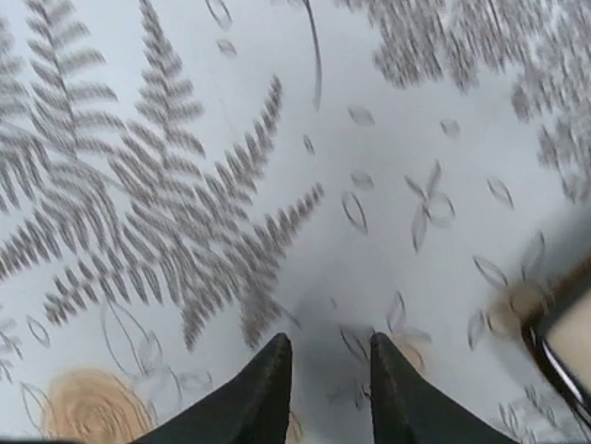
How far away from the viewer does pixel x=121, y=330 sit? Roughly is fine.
0.17 metres
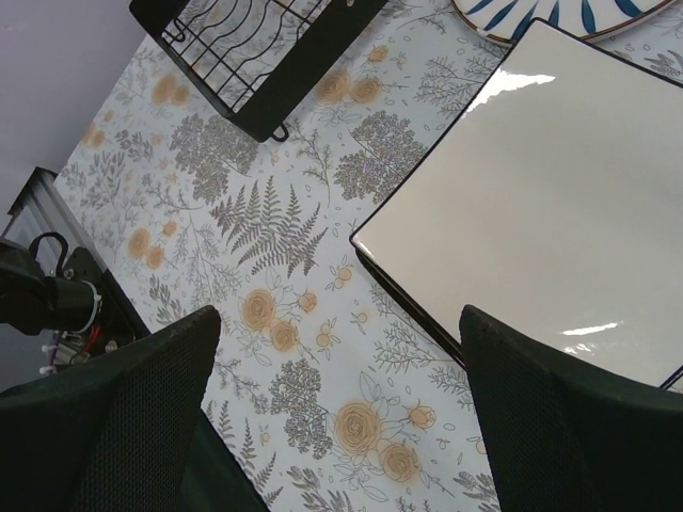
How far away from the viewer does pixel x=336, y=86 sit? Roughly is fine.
0.43 metres
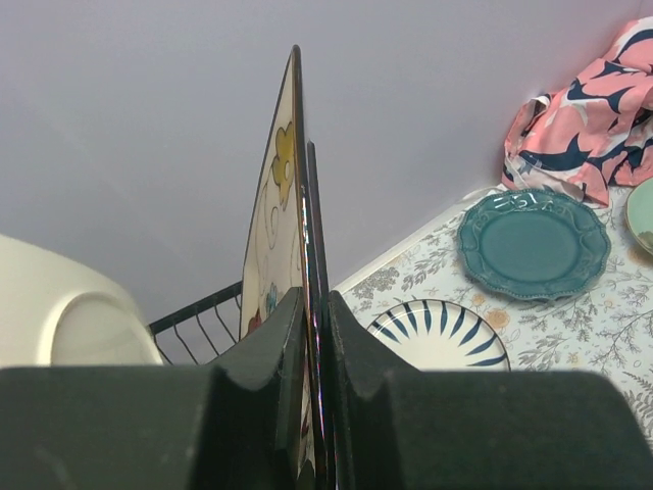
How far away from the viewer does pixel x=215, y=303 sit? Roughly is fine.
0.41 metres
